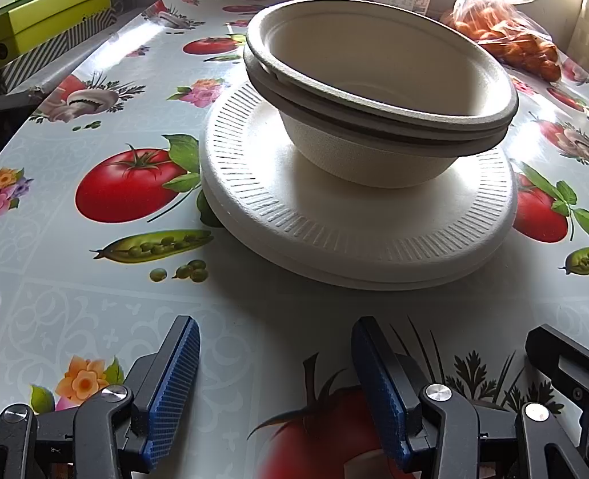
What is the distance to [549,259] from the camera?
0.160 m

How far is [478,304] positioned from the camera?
140 mm

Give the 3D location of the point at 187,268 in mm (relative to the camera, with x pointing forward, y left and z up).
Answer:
(148, 46, -13)

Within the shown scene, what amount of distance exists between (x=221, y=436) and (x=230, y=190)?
0.099 metres

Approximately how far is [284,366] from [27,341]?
0.111 meters

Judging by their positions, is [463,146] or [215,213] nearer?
[463,146]

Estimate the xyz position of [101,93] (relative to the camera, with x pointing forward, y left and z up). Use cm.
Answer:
(26.9, 17.8, 13.6)

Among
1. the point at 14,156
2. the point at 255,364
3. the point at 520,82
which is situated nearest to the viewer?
the point at 255,364

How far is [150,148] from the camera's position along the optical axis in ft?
0.683

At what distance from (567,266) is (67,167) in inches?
12.51

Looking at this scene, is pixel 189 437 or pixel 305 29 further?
pixel 305 29

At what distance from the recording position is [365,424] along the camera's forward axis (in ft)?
0.346

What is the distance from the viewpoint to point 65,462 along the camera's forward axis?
6.0cm

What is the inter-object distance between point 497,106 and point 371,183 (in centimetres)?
7.2

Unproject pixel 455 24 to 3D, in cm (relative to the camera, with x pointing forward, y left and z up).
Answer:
(43.6, -26.1, 33.6)

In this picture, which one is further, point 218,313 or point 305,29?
point 305,29

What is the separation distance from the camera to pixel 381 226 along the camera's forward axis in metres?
0.155

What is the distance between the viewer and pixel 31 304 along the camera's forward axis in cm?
12.6

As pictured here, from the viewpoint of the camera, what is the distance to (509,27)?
1.340ft

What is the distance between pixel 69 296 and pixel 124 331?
35 millimetres

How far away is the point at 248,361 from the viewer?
12.1cm

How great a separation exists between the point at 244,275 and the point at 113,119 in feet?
0.601

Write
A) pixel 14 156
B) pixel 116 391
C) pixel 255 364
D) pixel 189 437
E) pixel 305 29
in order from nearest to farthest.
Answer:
pixel 116 391
pixel 189 437
pixel 255 364
pixel 305 29
pixel 14 156
